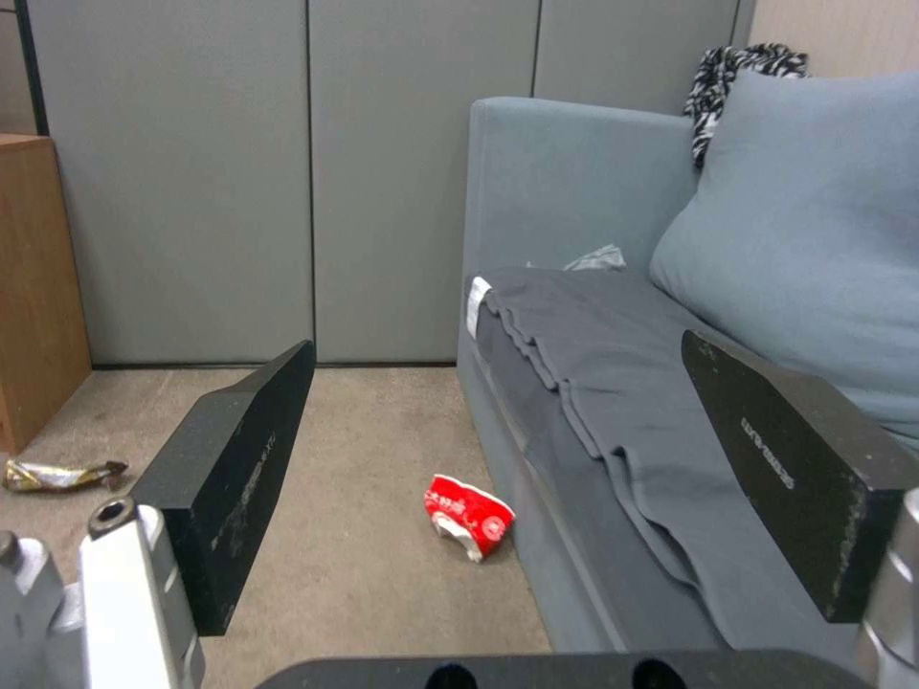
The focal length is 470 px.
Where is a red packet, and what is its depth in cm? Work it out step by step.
Position in the image: (469, 517)
Opposite edges: (427, 491), (502, 541)
Size in pixels = √((502 - 427)² + (541 - 491)²) = 90 px
Physical size ≈ 15.8 cm
Distance from the camera = focal length × physical size / size in pixels = 470 × 15.8 / 90 = 82.5 cm
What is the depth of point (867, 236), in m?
0.634
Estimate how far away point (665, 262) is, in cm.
95.5
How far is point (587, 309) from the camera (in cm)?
84.8
